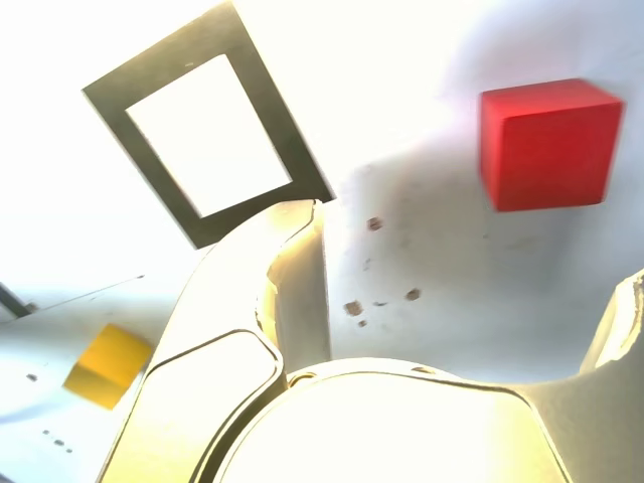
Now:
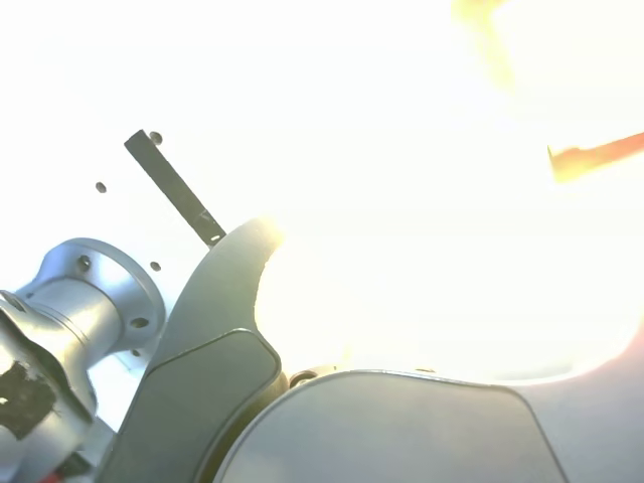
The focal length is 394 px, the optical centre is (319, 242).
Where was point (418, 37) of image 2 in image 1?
[74, 111]
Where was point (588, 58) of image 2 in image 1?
[205, 150]
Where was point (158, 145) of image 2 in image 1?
out of view
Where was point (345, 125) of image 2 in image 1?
[37, 171]
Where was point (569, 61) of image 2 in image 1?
[193, 150]
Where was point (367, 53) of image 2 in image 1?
[37, 117]
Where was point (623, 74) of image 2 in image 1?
[233, 166]
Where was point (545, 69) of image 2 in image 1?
[178, 153]
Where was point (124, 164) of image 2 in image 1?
out of view
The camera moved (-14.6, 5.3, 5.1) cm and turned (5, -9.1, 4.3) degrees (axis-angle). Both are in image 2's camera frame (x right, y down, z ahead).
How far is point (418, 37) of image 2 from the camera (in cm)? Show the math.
Match in image 1: (74, 111)
Lens distortion: small
With the camera's turn undone = (74, 111) rotated by (-5, 9.1, -4.3) degrees = (151, 171)
Parallax in x = 151 − 418 = -267 px
Pixels from centre = 151 − 319 = -168 px
Depth = (focal length × move right − pixels from centre × move ahead) / parallax = (394 × (-14.6) − (-168) × 5.1) / (-267) = (-5752.4 − (-856.8)) / (-267) = -4895.6 / (-267) = 18.3 cm
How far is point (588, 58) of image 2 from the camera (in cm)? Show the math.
Match in image 1: (205, 150)
Lens distortion: small
With the camera's turn undone = (205, 150) rotated by (-5, 9.1, -4.3) degrees = (267, 194)
Parallax in x = 267 − 588 = -321 px
Pixels from centre = 267 − 319 = -52 px
Depth = (focal length × move right − pixels from centre × move ahead) / parallax = (394 × (-14.6) − (-52) × 5.1) / (-321) = (-5752.4 − (-265.2)) / (-321) = -5487.2 / (-321) = 17.1 cm
